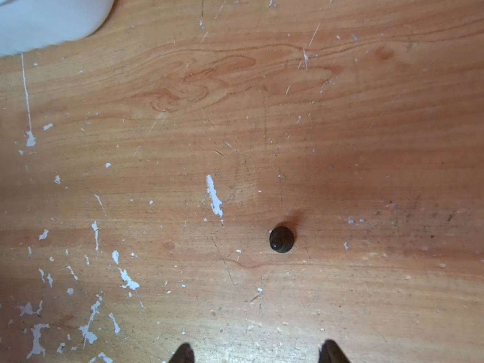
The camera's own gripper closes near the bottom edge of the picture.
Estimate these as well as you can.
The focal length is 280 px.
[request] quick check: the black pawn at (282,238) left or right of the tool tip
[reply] Right
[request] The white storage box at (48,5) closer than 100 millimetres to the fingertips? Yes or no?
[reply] No
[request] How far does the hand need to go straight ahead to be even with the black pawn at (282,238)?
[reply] Approximately 7.7 centimetres
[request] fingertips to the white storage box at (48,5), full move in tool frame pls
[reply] 13.7 centimetres to the left, 11.4 centimetres up, 14.6 centimetres forward
